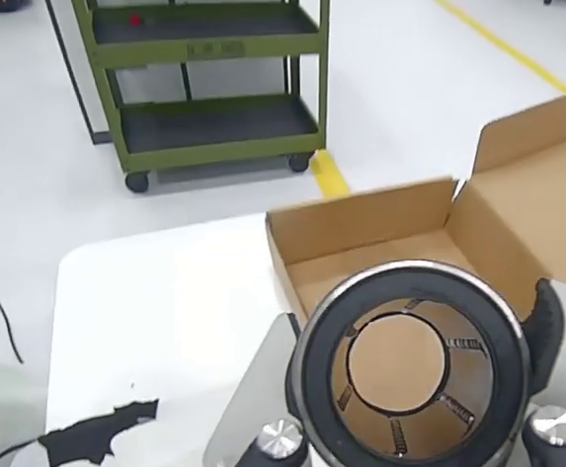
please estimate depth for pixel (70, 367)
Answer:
It's roughly 0.44 m from the lens.
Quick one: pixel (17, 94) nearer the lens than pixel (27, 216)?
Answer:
no
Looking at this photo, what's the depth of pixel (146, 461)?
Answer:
Depth: 0.36 m.
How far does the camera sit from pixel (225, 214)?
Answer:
Its depth is about 1.54 m.
